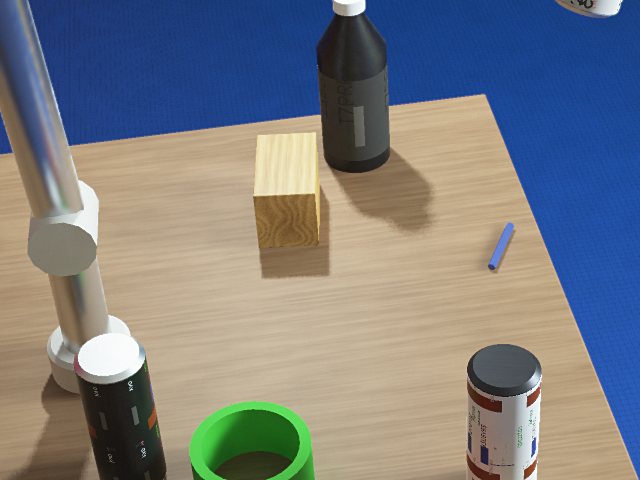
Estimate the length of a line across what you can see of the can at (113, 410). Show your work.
Real size: about 5.2 cm
Endpoints: (85, 416), (154, 403)
Size in the image = sqrt((154 - 85)^2 + (416 - 403)^2) = 70 px
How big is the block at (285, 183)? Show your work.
Real size: about 11.2 cm
Endpoints: (284, 134), (288, 246)
Size in the image = sqrt((288 - 284)^2 + (246 - 134)^2) = 112 px
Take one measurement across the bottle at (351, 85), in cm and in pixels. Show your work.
Real size: about 6.5 cm
Endpoints: (319, 87), (387, 84)
Size in the image = sqrt((387 - 319)^2 + (87 - 84)^2) = 68 px
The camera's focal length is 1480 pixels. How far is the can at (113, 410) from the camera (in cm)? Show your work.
Depth = focal length * real size / size in the image = 1480 * 5.2 / 70 = 109.9 cm
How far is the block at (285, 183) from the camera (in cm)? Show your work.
Depth = focal length * real size / size in the image = 1480 * 11.2 / 112 = 148.0 cm
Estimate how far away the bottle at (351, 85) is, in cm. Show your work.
Depth = focal length * real size / size in the image = 1480 * 6.5 / 68 = 141.5 cm
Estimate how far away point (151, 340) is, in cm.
129.6
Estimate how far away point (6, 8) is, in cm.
102.7
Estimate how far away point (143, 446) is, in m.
1.122
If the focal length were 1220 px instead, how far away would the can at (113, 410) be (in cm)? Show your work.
Depth = focal length * real size / size in the image = 1220 * 5.2 / 70 = 90.6 cm
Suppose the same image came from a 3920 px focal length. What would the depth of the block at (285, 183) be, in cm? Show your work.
Depth = focal length * real size / size in the image = 3920 * 11.2 / 112 = 392.0 cm
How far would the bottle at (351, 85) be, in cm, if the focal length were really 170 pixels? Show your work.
Depth = focal length * real size / size in the image = 170 * 6.5 / 68 = 16.2 cm
